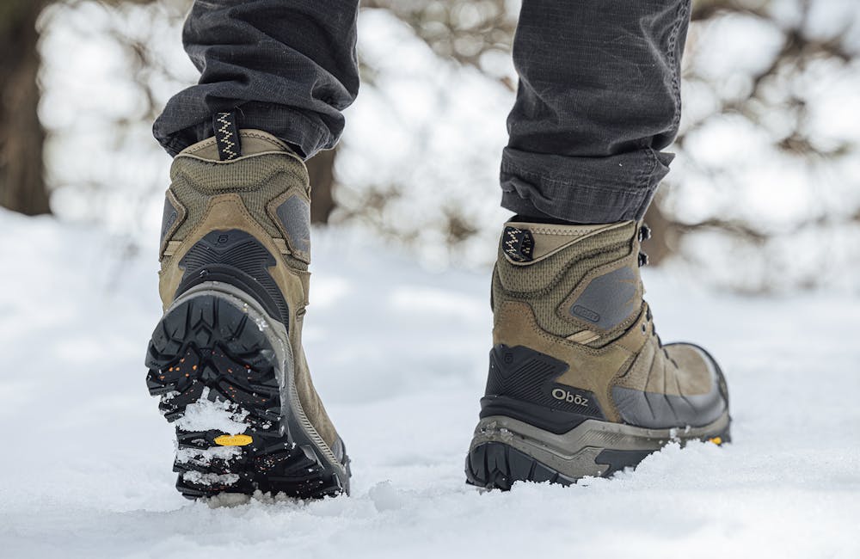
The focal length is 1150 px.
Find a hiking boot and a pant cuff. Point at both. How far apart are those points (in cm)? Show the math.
Hiking boot: pixel (239, 322), depth ≈ 85.4 cm
Pant cuff: pixel (252, 118), depth ≈ 93.2 cm
Offset in the image plane ≈ 16.3 cm
Depth offset = 93.2 - 85.4 = 7.8 cm
Total distance = sqrt(offset in the image plane^2 + depth offset^2) = sqrt(16.3^2 + 7.8^2) = 18.1 cm
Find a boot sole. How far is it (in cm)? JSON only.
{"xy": [569, 451], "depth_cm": 98.5}
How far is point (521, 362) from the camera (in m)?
0.999
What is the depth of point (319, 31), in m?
0.960
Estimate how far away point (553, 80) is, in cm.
97.4
